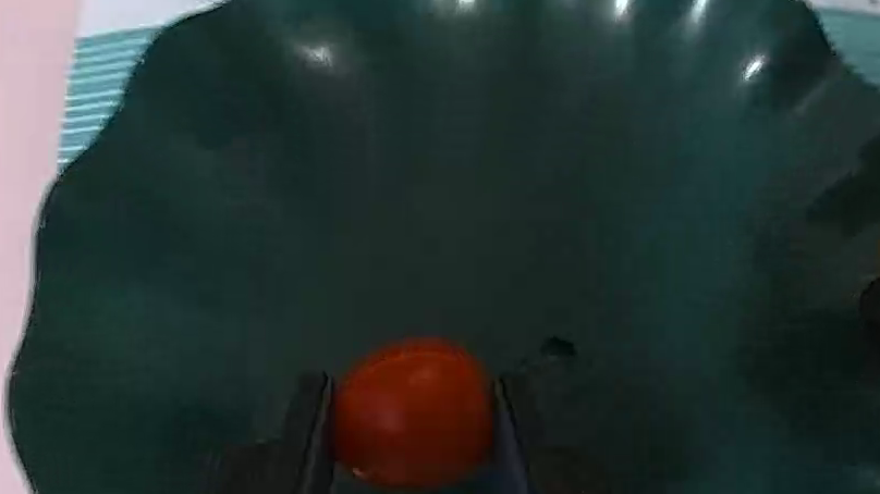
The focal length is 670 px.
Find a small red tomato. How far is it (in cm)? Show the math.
Pixel: (414, 409)
Edges: (412, 340), (412, 488)
Apparent span = 488 - 340 = 148 px
Real span ~ 2.5 cm
Depth = focal length * real span / apparent span = 670 * 2.5 / 148 = 11.3 cm
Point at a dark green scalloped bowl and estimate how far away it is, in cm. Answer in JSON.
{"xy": [499, 130], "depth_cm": 16.5}
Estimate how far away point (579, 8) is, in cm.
16.9
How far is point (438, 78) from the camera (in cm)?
16.7
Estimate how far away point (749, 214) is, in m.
0.16
